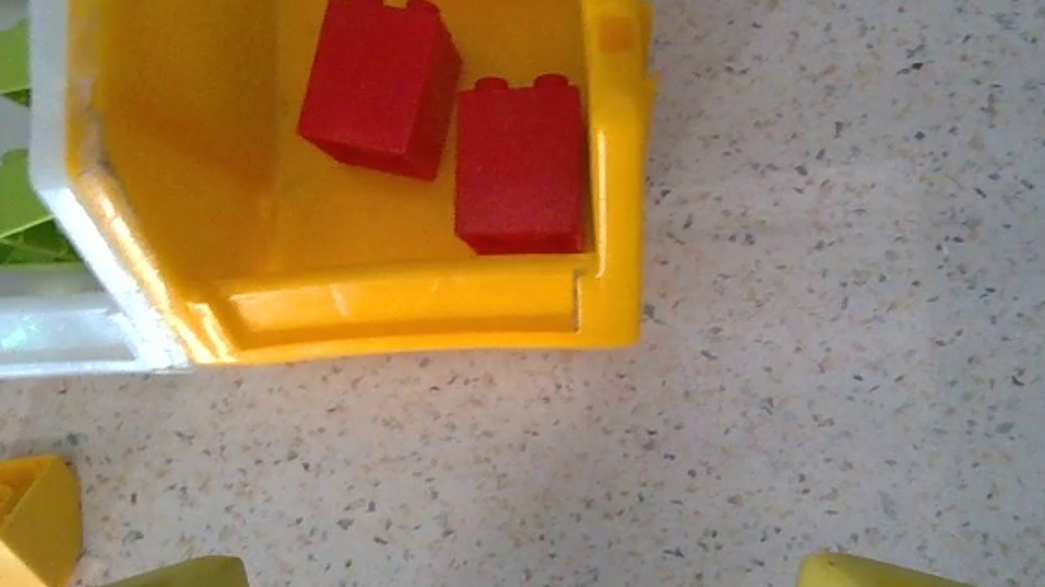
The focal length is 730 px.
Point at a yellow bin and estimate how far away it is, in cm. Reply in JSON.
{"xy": [270, 250], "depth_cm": 22.0}
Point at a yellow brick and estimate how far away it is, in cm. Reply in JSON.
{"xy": [2, 534], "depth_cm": 20.4}
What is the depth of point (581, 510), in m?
0.208
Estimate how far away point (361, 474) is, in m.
0.219
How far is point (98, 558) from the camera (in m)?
0.230
